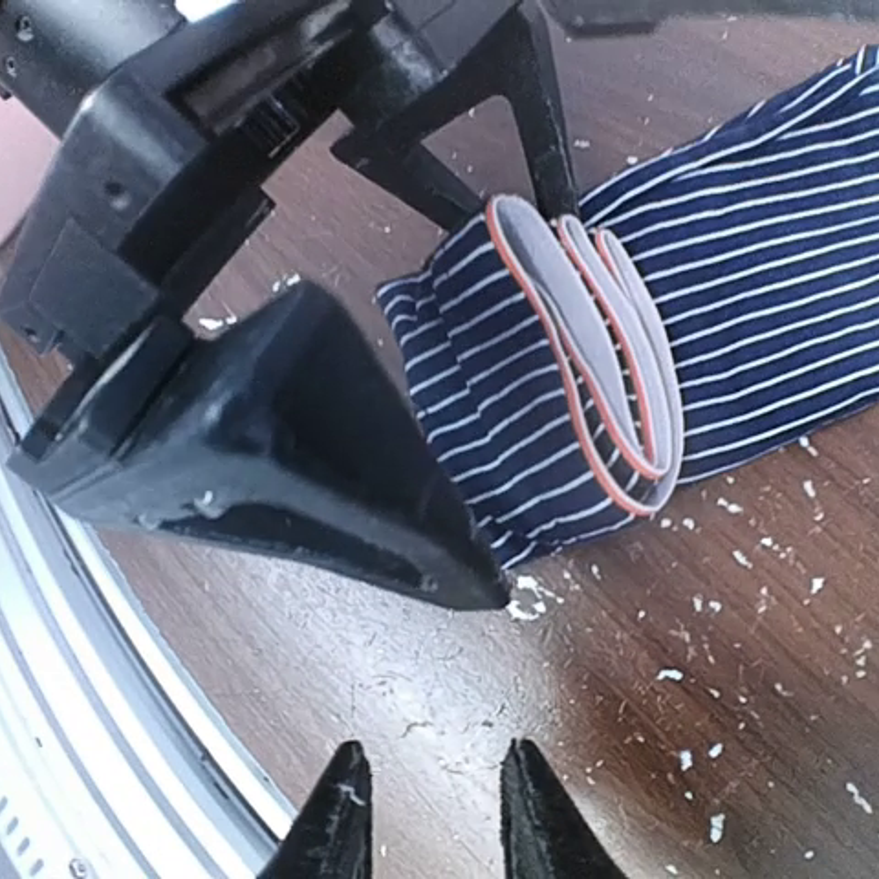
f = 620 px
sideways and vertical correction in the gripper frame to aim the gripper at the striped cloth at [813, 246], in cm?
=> right: 10.9, up: 7.8
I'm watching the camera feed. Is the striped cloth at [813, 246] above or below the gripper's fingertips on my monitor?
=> above
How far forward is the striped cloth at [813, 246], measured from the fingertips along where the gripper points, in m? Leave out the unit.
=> 0.094
